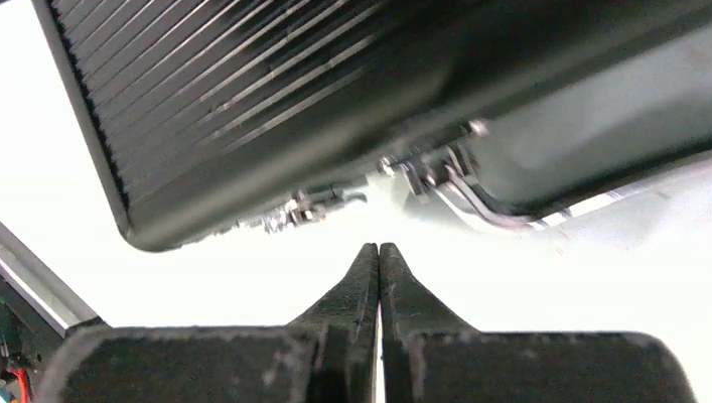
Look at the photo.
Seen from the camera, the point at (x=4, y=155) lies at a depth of 29.6cm.
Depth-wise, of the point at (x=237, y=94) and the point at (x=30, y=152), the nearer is the point at (x=237, y=94).
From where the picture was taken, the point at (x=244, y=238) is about 20.1cm away.
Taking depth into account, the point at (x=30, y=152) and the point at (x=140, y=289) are 11.9cm apart.
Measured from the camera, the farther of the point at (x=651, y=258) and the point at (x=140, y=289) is the point at (x=140, y=289).
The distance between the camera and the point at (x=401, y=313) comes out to 8.6cm.
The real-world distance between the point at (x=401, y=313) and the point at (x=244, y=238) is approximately 12.9cm.
